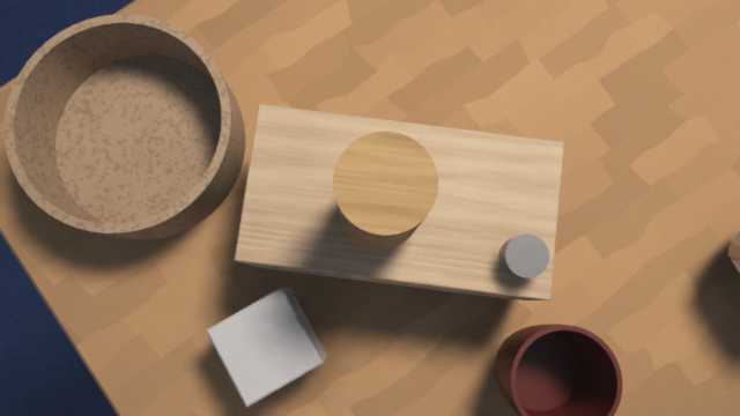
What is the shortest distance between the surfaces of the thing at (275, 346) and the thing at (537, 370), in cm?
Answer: 8 cm.
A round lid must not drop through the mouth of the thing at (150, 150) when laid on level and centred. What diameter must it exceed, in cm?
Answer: 9 cm.
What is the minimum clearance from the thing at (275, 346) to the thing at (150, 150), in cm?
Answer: 5 cm.
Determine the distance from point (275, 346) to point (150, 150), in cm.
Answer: 12 cm.
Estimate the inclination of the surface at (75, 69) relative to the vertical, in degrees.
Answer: 1°.
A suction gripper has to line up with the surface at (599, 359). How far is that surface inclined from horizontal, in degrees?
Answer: 88°.
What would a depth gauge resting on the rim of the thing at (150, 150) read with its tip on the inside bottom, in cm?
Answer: 4 cm.
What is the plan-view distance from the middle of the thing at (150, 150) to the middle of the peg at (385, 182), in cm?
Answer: 12 cm.
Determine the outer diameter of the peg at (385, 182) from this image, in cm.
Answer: 3 cm.
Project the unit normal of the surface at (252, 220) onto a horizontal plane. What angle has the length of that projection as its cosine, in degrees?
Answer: 90°.
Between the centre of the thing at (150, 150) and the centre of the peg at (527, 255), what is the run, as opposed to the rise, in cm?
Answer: 18 cm.
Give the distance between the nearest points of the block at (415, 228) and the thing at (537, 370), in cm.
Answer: 1 cm.
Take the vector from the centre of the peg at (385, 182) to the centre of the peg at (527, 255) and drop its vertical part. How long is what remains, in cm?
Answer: 6 cm.
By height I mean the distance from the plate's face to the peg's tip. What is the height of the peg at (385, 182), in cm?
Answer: 6 cm.
